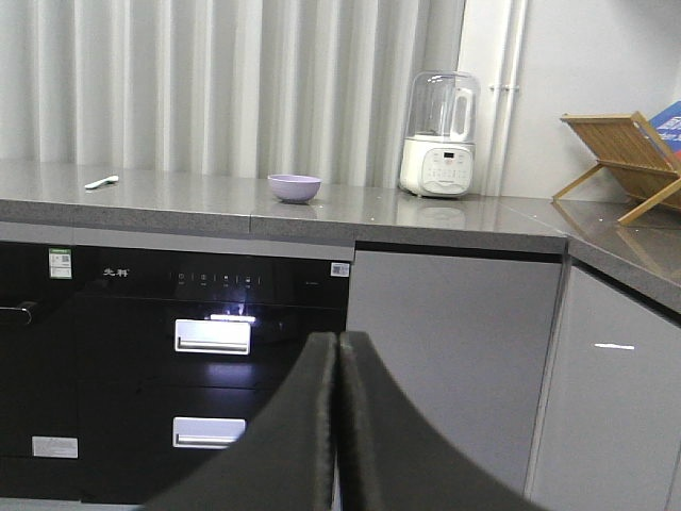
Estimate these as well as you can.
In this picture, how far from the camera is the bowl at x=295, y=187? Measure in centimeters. 125.7 cm
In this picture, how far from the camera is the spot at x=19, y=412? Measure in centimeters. 120.2 cm
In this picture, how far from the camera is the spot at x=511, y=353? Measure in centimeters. 121.9 cm
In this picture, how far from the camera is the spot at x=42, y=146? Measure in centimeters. 169.4 cm
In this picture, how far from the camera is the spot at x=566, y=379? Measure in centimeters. 115.0 cm
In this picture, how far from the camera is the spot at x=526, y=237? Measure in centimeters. 114.4 cm
